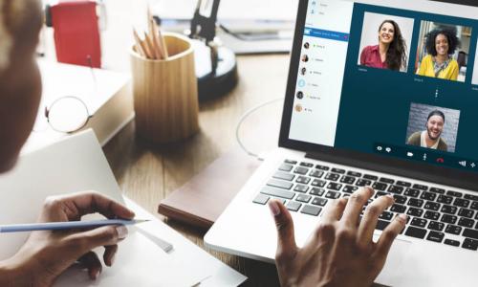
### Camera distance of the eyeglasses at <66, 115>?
103.9 centimetres.

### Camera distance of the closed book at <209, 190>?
98.5 centimetres.

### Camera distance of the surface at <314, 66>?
97.2 centimetres.

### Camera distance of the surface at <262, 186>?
95.5 centimetres.

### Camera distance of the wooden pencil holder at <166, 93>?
104.2 centimetres.

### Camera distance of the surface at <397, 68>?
94.8 centimetres.

